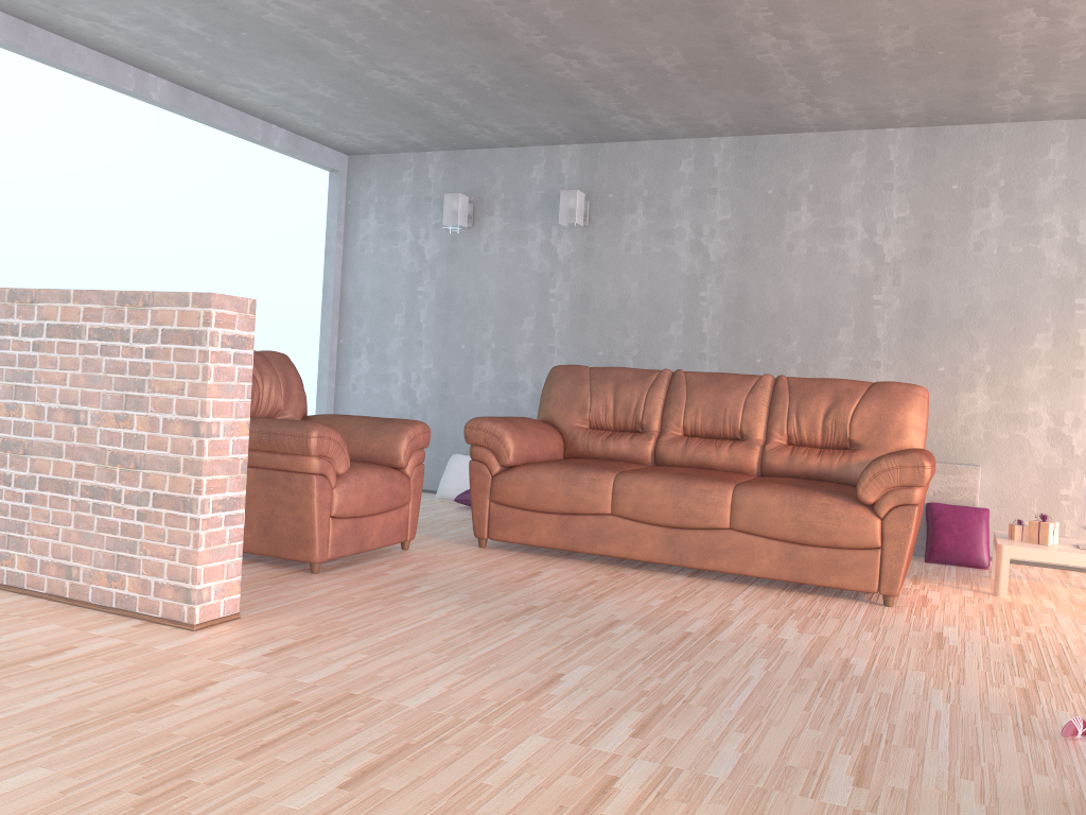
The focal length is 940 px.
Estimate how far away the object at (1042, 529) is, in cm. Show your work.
Opposite edges: (1026, 530), (1059, 530)
Physical size: about 15.4 cm
Size in the image = 1059 - 1026 = 33 px
Distance from the camera = focal length * physical size / size in the image = 940 * 15.4 / 33 = 438.7 cm
